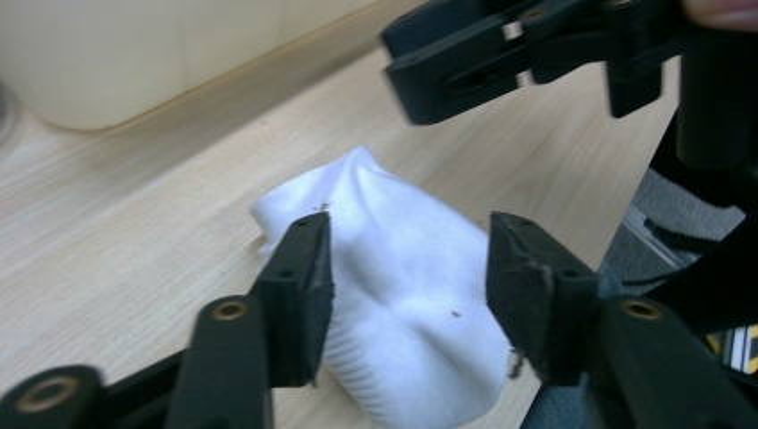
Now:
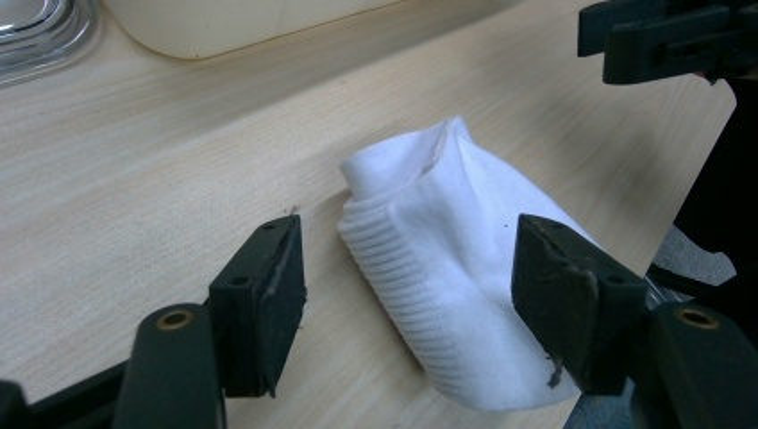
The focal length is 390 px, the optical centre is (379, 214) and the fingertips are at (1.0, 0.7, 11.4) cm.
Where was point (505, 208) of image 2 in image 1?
[410, 231]
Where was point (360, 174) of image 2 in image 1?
[269, 217]
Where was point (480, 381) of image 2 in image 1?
[400, 406]
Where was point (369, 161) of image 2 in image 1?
[275, 205]
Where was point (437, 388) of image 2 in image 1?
[368, 417]
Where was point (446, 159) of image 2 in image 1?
[347, 191]
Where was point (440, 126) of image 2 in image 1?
[342, 158]
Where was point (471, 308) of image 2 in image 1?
[384, 335]
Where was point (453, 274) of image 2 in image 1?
[364, 305]
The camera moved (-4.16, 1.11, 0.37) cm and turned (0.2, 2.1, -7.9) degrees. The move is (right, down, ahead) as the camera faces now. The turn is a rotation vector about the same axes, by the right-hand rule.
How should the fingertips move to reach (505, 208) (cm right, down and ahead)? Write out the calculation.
Match in image 1: (410, 231)
Lens distortion: small
Without the rotation = (410, 231) rotated by (-0.2, -2.1, 7.9) degrees = (393, 235)
Disparity in x = 393 - 505 = -112 px
Pixels from centre = 393 - 379 = 14 px
Depth = (focal length * move right - pixels from centre * move ahead) / disparity = (390 * (-4.16) - 14 * 0.37) / (-112) = (-1622.4 - 5.18) / (-112) = -1627.58 / (-112) = 14.5 cm
Right of the camera = (x - centre x) * depth / focal length = (505 - 379) * 14.5 / 390 = 4.7 cm
Down from the camera = (y - centre y) * depth / focal length = (208 - 214) * 14.5 / 390 = -0.2 cm
From the fingertips = (right, down, depth) - fingertips = (4.7, -0.2, 14.5) - (1.0, 0.7, 11.4) = (3.7, -0.9, 3.1) cm
Between the fingers? no
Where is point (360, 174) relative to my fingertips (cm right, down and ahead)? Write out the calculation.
Match in image 1: (269, 217)
Lens distortion: small
Without the rotation = (269, 217) rotated by (-0.2, -2.1, 7.9) degrees = (254, 202)
Disparity in x = 254 - 360 = -106 px
Pixels from centre = 254 - 379 = -125 px
Depth = (focal length * move right - pixels from centre * move ahead) / disparity = (390 * (-4.16) - (-125) * 0.37) / (-106) = (-1622.4 - (-46.25)) / (-106) = -1576.15 / (-106) = 14.9 cm
Right of the camera = (x - centre x) * depth / focal length = (360 - 379) * 14.9 / 390 = -0.7 cm
Down from the camera = (y - centre y) * depth / focal length = (174 - 214) * 14.9 / 390 = -1.5 cm
From the fingertips = (right, down, depth) - fingertips = (-0.7, -1.5, 14.9) - (1.0, 0.7, 11.4) = (-1.7, -2.2, 3.5) cm
Between the fingers? no
